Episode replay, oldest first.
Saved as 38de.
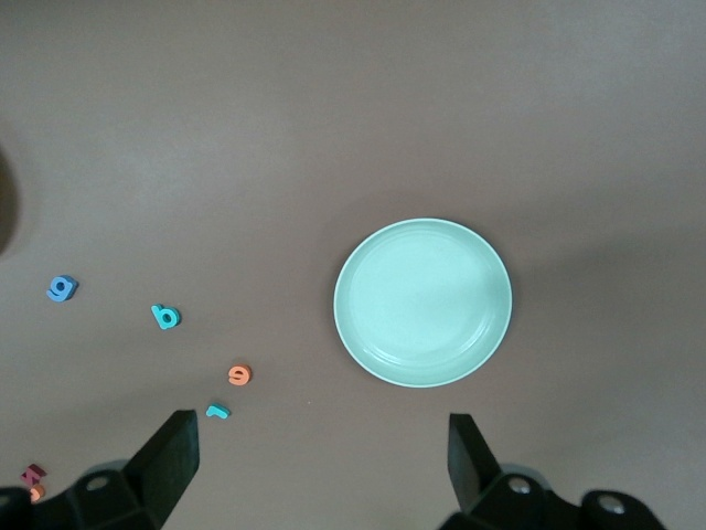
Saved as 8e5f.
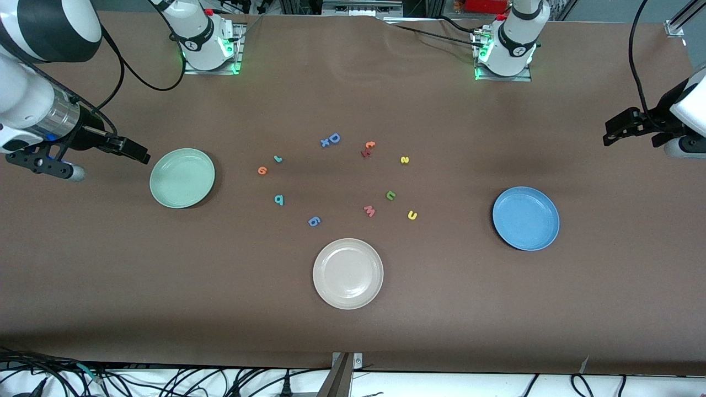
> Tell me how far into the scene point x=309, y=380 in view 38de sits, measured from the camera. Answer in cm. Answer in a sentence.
The camera sees point x=309, y=380 in view 38de at a depth of 53.0 cm.
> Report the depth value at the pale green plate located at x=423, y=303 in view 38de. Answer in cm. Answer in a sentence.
The depth of the pale green plate located at x=423, y=303 in view 38de is 50.0 cm.
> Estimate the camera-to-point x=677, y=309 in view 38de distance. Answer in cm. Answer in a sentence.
Looking through the camera, point x=677, y=309 in view 38de is about 49.2 cm away.
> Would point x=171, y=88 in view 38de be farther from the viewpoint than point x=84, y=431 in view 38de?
No.
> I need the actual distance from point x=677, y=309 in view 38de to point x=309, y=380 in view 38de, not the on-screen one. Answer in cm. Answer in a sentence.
The distance from point x=677, y=309 in view 38de to point x=309, y=380 in view 38de is 44.3 cm.
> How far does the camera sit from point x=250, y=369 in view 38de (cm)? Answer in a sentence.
Relative to the camera, point x=250, y=369 in view 38de sits at a depth of 52.9 cm.
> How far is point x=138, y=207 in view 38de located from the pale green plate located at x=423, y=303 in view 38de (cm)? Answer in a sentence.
As the crow flies, point x=138, y=207 in view 38de to the pale green plate located at x=423, y=303 in view 38de is 34.7 cm.
